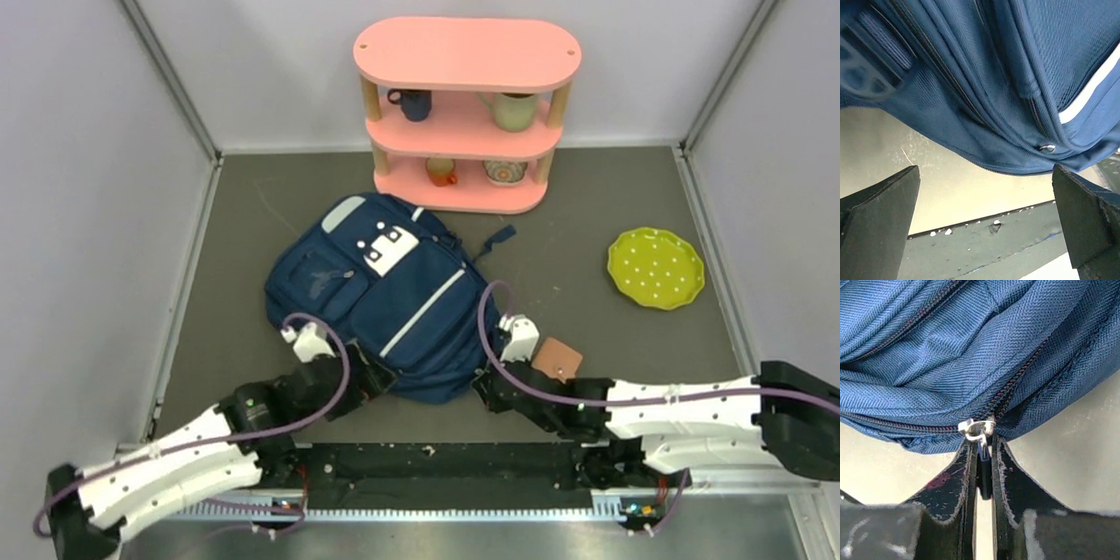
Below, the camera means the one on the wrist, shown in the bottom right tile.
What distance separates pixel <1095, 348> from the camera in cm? 13.3
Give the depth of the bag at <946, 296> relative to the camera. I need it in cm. 12.6
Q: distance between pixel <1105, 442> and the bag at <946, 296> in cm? 11.0
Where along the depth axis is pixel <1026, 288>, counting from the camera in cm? 11.9
